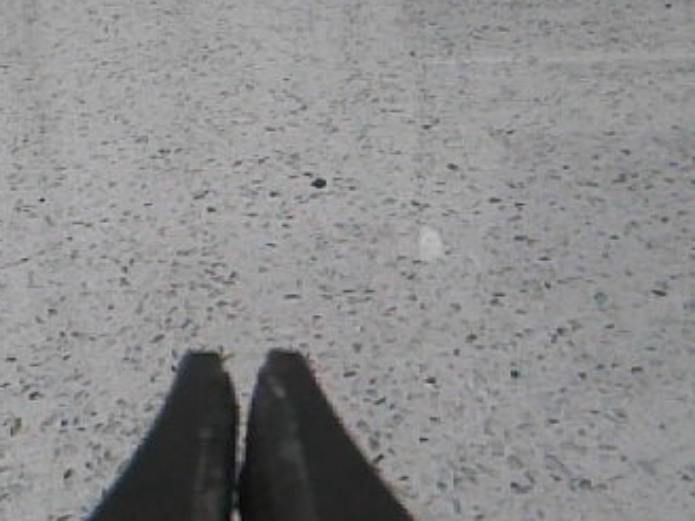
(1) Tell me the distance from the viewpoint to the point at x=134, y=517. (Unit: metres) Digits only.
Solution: 0.080
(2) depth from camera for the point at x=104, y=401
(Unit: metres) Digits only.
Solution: 0.209
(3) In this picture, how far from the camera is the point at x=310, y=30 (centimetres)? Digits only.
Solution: 35.1
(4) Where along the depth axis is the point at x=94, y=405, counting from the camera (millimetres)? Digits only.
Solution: 208
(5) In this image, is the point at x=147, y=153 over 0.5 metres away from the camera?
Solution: no
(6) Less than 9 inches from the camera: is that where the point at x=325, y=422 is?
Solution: yes
